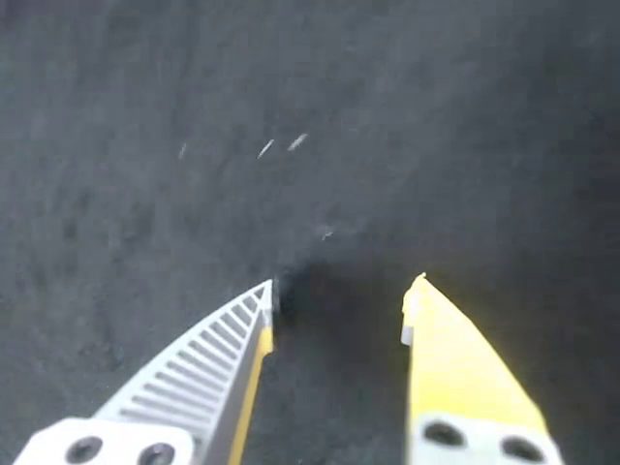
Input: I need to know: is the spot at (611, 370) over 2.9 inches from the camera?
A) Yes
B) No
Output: A
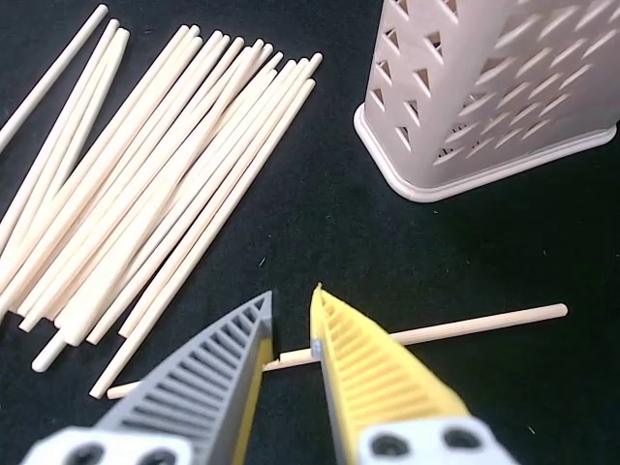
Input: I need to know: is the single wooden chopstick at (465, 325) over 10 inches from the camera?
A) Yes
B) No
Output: B
